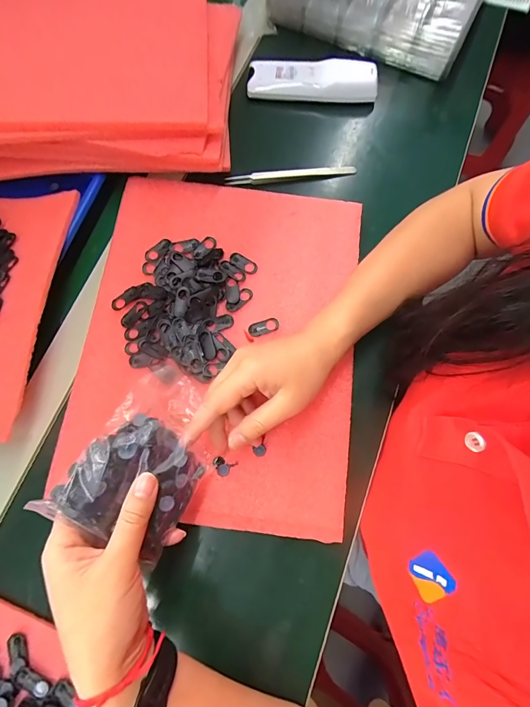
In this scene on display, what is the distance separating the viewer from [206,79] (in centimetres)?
38.5

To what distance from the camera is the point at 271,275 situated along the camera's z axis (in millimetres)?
371

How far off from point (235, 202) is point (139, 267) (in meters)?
0.129

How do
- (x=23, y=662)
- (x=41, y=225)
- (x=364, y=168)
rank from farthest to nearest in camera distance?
(x=364, y=168) > (x=41, y=225) > (x=23, y=662)

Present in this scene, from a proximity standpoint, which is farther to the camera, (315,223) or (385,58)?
(385,58)

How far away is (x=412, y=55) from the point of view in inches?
17.19

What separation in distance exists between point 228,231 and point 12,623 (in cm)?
40.2

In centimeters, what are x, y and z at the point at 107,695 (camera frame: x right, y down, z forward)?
(-9.0, 19.4, 20.0)

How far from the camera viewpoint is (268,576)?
310mm

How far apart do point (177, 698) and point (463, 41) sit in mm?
694

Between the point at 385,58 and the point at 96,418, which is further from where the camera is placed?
the point at 385,58

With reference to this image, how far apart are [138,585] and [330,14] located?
64.1cm

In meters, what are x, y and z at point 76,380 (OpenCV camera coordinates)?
(-0.182, 0.026, 0.339)

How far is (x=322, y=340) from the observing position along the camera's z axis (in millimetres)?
290

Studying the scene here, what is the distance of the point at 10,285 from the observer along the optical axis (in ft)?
1.135

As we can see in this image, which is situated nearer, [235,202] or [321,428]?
[321,428]

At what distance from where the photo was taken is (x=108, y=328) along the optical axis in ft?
1.145

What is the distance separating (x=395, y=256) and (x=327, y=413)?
16.0 centimetres

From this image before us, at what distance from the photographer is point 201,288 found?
35.5 cm

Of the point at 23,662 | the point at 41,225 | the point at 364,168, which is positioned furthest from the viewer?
the point at 364,168

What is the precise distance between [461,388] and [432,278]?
0.142 meters

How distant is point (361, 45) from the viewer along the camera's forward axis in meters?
0.452

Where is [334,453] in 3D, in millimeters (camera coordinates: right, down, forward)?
(64, 92, 324)
